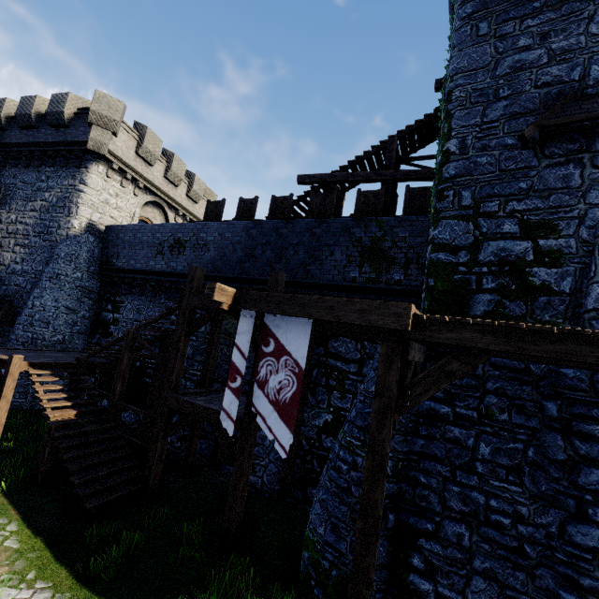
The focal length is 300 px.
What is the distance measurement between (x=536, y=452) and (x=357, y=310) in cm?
426

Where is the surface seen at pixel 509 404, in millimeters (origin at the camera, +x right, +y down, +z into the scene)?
(4146, 2078, 5910)

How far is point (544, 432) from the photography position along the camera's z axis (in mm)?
5527

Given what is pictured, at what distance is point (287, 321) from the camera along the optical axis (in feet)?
20.4

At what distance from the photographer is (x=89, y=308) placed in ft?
54.3

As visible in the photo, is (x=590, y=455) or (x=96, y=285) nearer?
(x=590, y=455)

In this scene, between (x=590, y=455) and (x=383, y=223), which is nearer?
(x=590, y=455)

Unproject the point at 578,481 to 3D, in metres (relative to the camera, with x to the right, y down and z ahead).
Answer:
(4.69, 3.06, 5.03)

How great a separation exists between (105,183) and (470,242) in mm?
19011

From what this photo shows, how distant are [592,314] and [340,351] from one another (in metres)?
6.72

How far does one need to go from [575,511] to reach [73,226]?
70.1 ft

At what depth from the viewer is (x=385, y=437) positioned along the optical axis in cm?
461

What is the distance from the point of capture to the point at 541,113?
7031mm

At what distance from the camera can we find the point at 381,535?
5.73 m

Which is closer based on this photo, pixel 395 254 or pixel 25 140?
pixel 395 254

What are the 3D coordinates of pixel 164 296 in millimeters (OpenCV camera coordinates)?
(-6682, -162, 14797)

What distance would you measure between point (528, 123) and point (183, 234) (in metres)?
13.4

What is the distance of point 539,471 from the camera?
17.6 ft

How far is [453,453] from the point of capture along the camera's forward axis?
19.4 ft

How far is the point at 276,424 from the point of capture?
588cm

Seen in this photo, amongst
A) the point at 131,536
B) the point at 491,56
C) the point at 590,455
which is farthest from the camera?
the point at 491,56

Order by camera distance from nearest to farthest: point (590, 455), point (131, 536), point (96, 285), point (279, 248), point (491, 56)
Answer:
point (590, 455) < point (131, 536) < point (491, 56) < point (279, 248) < point (96, 285)

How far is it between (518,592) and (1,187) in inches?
1086
